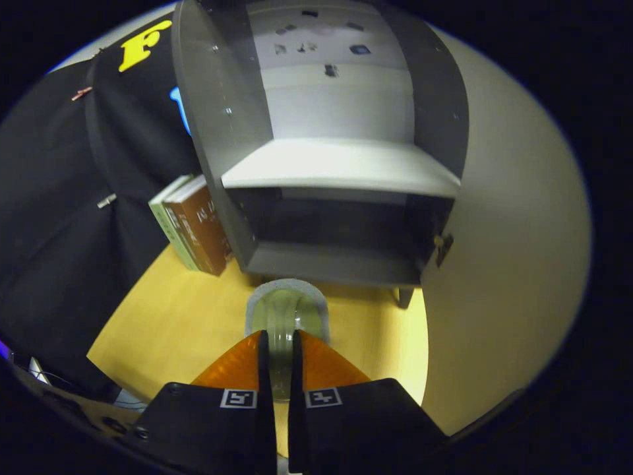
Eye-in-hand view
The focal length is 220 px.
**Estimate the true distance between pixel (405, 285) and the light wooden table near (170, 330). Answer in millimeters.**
520 millimeters

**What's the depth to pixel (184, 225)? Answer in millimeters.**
401 millimeters

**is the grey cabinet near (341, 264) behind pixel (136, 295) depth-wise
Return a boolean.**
false

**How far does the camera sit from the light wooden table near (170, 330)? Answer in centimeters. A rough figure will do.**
38 centimeters

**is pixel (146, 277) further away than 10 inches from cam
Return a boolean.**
true

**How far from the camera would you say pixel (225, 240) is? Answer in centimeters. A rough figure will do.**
52 centimeters

